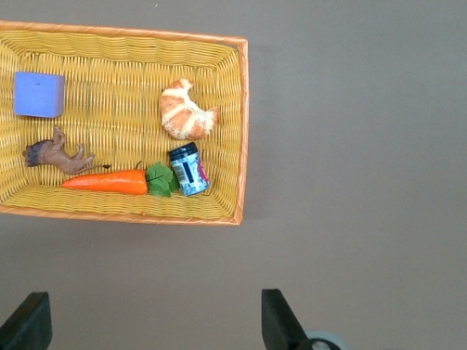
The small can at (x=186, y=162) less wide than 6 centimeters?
yes

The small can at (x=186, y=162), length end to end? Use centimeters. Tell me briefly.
Taking its longest dimension, the small can at (x=186, y=162) measures about 7.8 centimeters.

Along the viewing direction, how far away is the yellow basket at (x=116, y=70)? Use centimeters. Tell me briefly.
The distance from the camera to the yellow basket at (x=116, y=70) is 58.4 centimeters.

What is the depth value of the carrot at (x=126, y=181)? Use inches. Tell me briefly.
Measured from the camera, the carrot at (x=126, y=181) is 22.6 inches away.

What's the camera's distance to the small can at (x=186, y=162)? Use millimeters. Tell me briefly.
From the lens, the small can at (x=186, y=162) is about 565 millimeters away.

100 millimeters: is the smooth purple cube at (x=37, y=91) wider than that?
no

